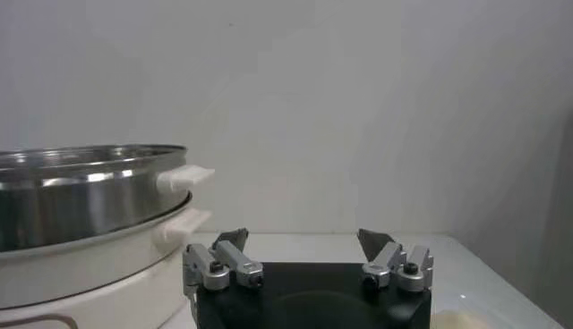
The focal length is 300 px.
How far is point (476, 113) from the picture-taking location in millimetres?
604

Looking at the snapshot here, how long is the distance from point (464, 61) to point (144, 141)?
2.331 ft

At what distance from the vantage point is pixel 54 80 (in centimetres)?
68.3

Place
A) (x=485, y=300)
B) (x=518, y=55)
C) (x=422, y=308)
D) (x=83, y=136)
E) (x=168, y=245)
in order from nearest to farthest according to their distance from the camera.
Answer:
(x=422, y=308), (x=168, y=245), (x=485, y=300), (x=518, y=55), (x=83, y=136)

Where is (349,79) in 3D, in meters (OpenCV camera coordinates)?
(0.124, -0.185, 0.618)

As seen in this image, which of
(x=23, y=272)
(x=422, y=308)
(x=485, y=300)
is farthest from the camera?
(x=485, y=300)

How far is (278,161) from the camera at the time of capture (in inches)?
26.09

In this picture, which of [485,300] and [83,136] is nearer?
[485,300]

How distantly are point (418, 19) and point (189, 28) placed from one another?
0.475 meters

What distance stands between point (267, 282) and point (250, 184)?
21.00 inches

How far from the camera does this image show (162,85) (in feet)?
2.173

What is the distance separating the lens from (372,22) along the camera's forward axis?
23.39 inches

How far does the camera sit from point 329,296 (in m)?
0.140

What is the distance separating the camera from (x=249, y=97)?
64.7 centimetres

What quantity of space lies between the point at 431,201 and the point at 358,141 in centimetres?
20.8

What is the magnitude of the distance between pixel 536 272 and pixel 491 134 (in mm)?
331

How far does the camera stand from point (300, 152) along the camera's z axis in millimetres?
655

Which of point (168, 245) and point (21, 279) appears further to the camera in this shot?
point (168, 245)

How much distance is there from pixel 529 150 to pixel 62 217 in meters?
0.787

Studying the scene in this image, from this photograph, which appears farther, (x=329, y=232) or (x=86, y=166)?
(x=329, y=232)

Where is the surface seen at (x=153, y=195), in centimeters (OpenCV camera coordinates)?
(-15.8, 3.2, 34.3)

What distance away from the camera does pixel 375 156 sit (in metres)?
0.640

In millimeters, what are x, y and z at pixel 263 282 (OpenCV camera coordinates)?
(-13, 59, 151)
